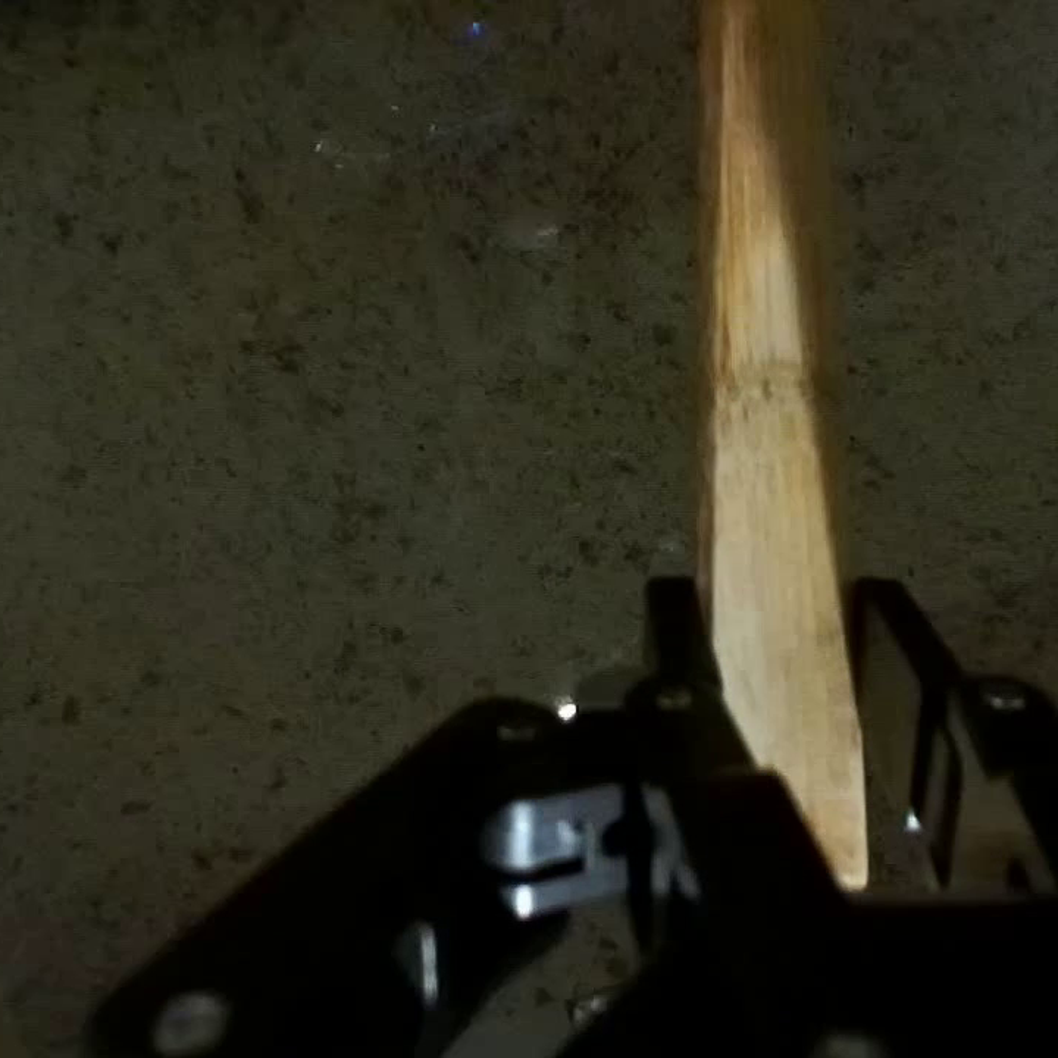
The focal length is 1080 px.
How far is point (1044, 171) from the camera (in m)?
0.475
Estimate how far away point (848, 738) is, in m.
0.162
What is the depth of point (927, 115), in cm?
46.8
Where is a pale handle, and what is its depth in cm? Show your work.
Location: (772, 484)
Edges: (702, 448), (827, 441)
Apparent span = sqrt((827 - 702)^2 + (448 - 441)^2) = 125 px
Real span: about 2.0 cm
Depth = focal length * real span / apparent span = 1080 * 2.0 / 125 = 17.3 cm
